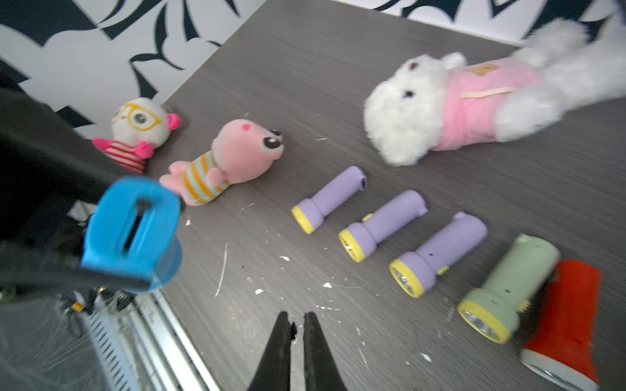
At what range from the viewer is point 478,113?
0.846ft

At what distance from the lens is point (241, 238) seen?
0.376 metres

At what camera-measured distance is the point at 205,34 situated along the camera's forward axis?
0.627 meters

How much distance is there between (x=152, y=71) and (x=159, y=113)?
193 millimetres

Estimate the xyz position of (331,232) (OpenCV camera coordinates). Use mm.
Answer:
(47, 52, 342)

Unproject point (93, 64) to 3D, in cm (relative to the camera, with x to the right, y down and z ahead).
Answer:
(-47.1, -28.1, 49.6)

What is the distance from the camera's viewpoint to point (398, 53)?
17.68 inches

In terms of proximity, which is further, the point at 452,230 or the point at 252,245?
the point at 252,245

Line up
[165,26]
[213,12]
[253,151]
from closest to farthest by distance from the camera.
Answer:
1. [253,151]
2. [165,26]
3. [213,12]

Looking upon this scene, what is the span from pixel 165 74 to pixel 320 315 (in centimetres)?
69.1

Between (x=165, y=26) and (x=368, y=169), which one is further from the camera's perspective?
(x=165, y=26)

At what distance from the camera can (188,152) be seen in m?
0.485

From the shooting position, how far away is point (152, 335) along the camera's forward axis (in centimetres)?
34.9

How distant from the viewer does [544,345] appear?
0.213 meters

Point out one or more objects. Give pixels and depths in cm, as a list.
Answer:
- blue flashlight [132,234]: 9.5 cm
- pink plush [230,156]: 34.0 cm

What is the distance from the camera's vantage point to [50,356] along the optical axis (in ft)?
1.233

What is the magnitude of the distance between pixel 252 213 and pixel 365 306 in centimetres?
22.5

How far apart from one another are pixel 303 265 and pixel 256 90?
387 mm
